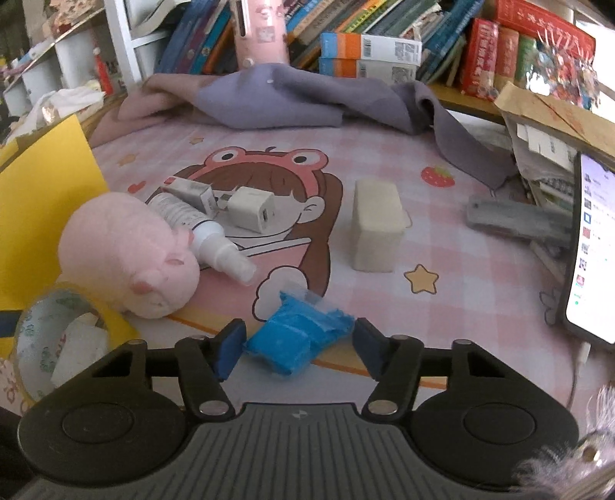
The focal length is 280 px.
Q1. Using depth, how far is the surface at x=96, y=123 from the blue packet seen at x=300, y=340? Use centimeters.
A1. 62.3 cm

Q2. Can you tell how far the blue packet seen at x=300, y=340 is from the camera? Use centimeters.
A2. 12.6 cm

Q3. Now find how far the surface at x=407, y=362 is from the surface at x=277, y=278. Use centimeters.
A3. 12.9 cm

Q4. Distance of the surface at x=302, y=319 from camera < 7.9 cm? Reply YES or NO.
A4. NO

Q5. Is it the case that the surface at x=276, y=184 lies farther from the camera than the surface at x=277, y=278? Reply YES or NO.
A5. YES

